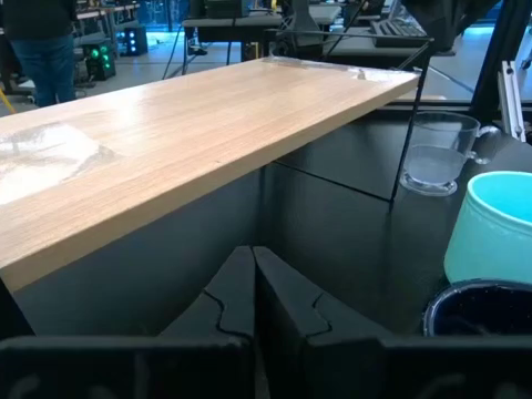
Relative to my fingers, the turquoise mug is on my right.
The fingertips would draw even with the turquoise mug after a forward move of 10.9 cm.
